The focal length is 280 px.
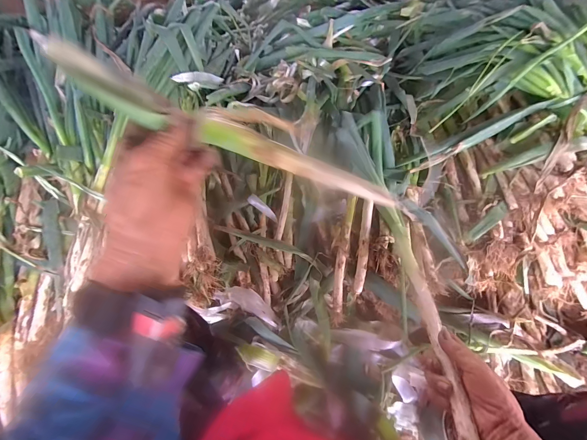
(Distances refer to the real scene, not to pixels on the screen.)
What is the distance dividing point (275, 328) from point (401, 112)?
2.629 ft

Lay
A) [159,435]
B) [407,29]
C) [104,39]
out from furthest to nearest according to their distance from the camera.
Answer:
[407,29] > [104,39] > [159,435]

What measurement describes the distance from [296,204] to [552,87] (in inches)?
27.76

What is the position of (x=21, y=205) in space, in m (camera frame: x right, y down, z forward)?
(-0.736, -0.039, 0.752)

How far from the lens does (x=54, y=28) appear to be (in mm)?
758

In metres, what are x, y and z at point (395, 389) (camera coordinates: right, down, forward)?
(0.245, 0.409, 0.669)

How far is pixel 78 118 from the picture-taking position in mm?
744

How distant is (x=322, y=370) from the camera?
69.2 centimetres

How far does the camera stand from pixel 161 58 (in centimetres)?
76.0

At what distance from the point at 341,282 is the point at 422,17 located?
0.929 meters

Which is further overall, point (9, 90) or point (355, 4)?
point (355, 4)

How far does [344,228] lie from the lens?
76.0 centimetres

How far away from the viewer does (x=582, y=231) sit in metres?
0.705

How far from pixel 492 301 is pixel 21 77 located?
5.114ft

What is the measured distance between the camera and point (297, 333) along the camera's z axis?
70.8 centimetres

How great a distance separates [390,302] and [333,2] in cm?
132.3

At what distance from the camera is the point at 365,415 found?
61.2 cm

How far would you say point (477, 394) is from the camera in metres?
0.333

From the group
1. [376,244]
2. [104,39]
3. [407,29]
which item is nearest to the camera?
[376,244]

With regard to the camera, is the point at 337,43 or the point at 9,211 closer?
the point at 9,211

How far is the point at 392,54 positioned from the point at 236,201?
784 mm

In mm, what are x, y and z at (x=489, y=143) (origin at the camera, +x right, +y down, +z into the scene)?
(556, -216, 789)
